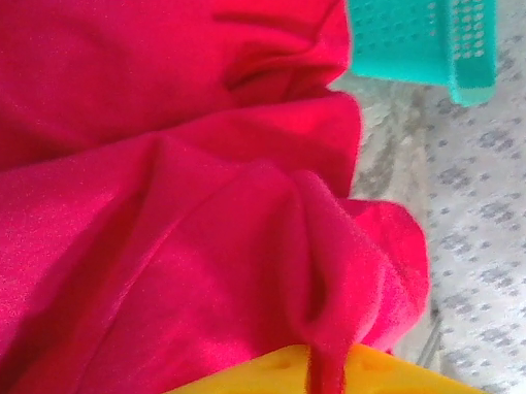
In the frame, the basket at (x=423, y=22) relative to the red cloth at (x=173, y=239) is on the right.
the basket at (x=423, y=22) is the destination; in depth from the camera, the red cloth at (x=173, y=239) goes farther
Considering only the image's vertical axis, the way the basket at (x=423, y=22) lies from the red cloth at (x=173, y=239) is up.
